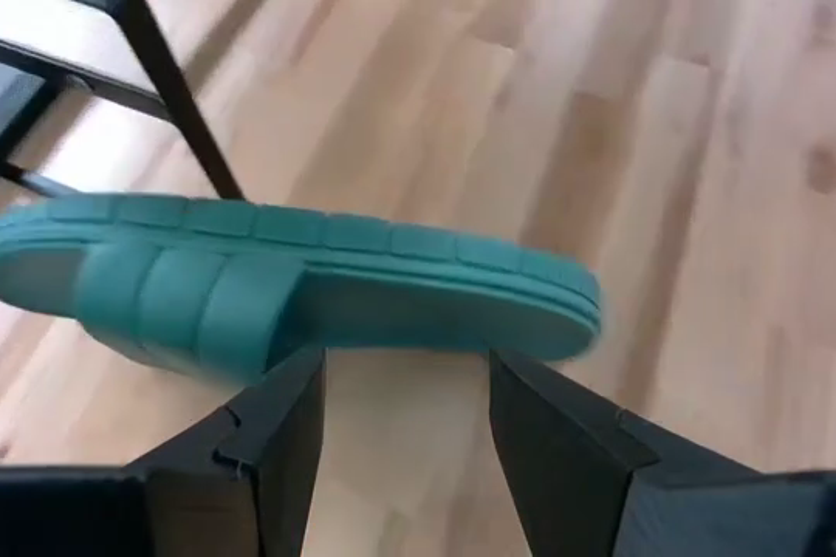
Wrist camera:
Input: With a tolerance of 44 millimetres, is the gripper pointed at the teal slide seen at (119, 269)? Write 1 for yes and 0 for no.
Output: 0
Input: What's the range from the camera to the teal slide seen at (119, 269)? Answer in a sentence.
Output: The picture puts the teal slide seen at (119, 269) at a depth of 175 millimetres.
